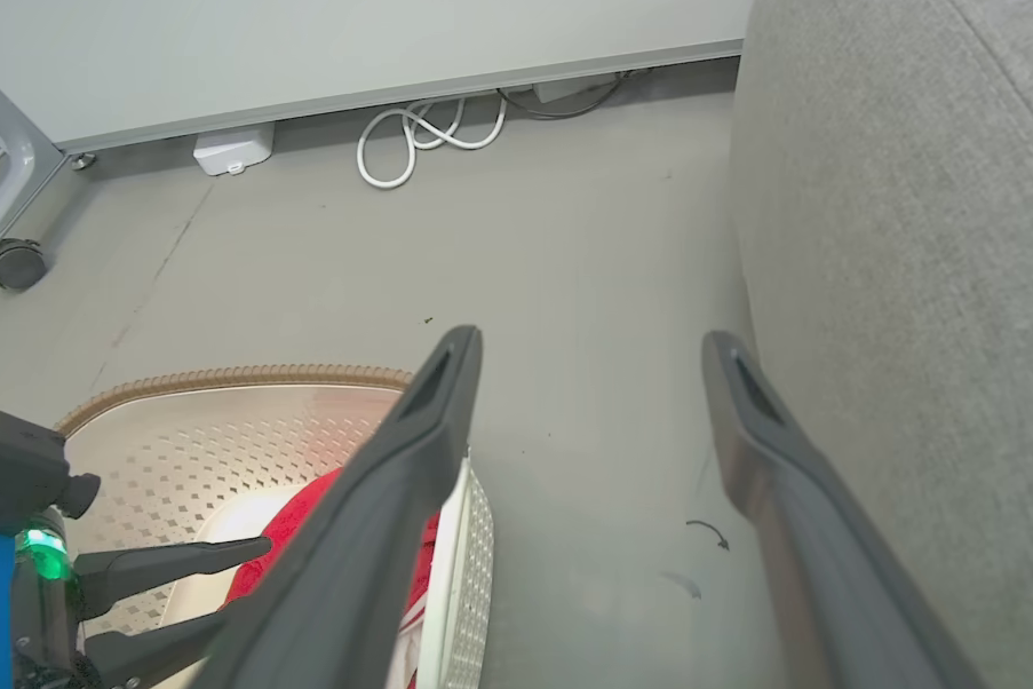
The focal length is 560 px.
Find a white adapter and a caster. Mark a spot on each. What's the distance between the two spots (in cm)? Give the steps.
White adapter: pixel (232, 151), depth ≈ 73.2 cm
Caster: pixel (15, 264), depth ≈ 64.3 cm
Offset in the image plane ≈ 26.9 cm
Depth offset = 73.2 − 64.3 = 8.9 cm
Total distance = √(offset in the image plane² + depth offset²) = √(26.9² + 8.9²) = 28.3 cm
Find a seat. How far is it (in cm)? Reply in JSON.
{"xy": [1011, 196], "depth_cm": 14.0}
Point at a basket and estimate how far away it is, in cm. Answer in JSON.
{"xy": [236, 378], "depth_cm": 34.6}
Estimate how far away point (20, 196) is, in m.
0.663
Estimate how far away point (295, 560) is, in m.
0.063
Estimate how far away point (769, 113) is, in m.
0.299
